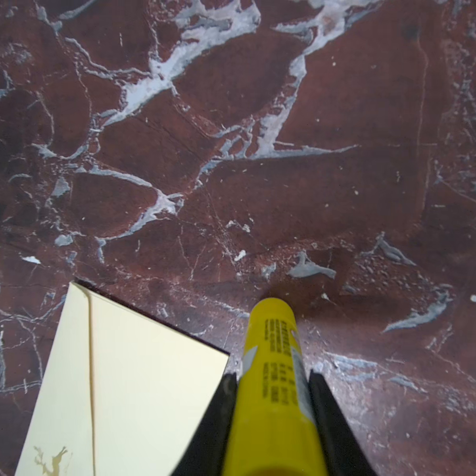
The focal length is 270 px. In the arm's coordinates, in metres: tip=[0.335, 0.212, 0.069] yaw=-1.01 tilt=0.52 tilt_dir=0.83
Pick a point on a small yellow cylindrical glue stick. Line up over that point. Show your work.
Small yellow cylindrical glue stick: pixel (273, 445)
Where the gripper would land: (272, 386)
Offset right in the image ≈ 0.005 m
Offset up in the image ≈ 0.006 m (as if seen from straight overhead; perspective puts the point's pixel below the landing spot)
Image right, in the arm's axes = (cos(yaw), sin(yaw)) = (cos(-1.01), sin(-1.01)) = (0.532, -0.847)
Image up, in the arm's axes = (-sin(yaw), cos(yaw)) = (0.847, 0.532)
Move = offset right * image right + offset up * image up = 0.005 * (0.532, -0.847) + 0.006 * (0.847, 0.532) = (0.008, -0.001) m
Target = tip + move = (0.335, 0.212) + (0.008, -0.001) = (0.343, 0.211) m
Distance to move = sqrt(0.008^2 + (-0.001)^2) = 0.008 m
Lined up before the move (within 0.02 m)? 0.008 < 0.02, so yes
